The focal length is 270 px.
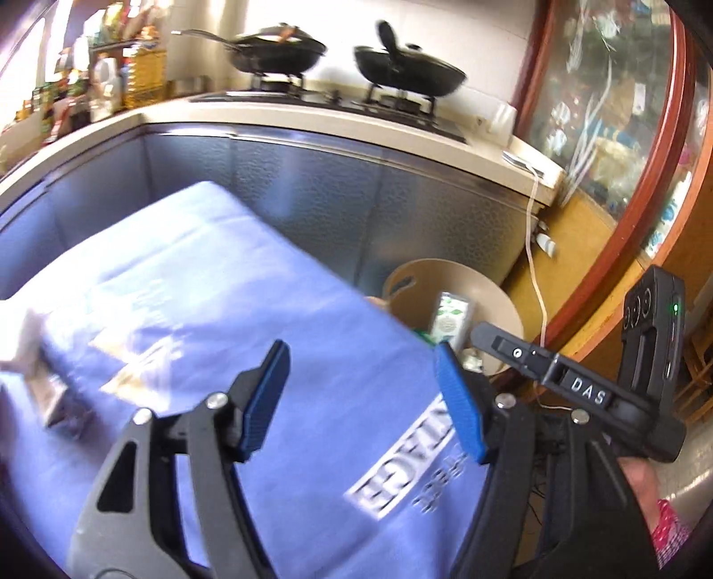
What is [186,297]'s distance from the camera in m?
0.23

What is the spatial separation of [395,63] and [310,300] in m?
0.56

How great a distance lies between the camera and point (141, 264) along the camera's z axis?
0.805 feet

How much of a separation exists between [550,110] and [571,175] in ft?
0.91

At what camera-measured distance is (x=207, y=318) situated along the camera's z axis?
8.57 inches

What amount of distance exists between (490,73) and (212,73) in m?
1.10

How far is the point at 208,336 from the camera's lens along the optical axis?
208 millimetres

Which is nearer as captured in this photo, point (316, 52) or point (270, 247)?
point (270, 247)

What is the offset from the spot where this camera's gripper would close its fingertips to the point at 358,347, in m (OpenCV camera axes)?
(-0.001, 0.023, 0.110)

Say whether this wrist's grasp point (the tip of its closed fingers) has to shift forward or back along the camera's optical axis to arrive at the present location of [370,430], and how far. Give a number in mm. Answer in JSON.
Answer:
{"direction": "forward", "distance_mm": 68}

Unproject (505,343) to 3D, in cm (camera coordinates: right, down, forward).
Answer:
(9.3, 3.9, 15.6)

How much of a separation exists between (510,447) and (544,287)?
0.57 metres

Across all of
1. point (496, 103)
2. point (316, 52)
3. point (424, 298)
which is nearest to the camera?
point (424, 298)

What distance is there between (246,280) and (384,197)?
0.41 meters

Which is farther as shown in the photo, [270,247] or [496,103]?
[496,103]

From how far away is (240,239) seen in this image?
30.1 centimetres

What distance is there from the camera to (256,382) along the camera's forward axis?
85 mm

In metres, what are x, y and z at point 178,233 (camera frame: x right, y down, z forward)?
(-0.229, -0.062, 0.289)

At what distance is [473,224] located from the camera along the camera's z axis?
57.2 cm

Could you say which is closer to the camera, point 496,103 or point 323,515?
point 323,515

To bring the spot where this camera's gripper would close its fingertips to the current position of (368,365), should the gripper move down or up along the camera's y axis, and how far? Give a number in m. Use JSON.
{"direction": "down", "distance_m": 0.037}

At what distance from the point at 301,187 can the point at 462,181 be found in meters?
0.36

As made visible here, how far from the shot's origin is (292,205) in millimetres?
641

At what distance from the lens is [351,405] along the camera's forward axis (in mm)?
209

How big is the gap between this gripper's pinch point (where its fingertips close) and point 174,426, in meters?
0.09

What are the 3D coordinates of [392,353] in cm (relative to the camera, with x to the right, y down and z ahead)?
(2.9, 6.4, 24.3)

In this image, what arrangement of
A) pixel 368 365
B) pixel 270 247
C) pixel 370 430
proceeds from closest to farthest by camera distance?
pixel 370 430 < pixel 368 365 < pixel 270 247
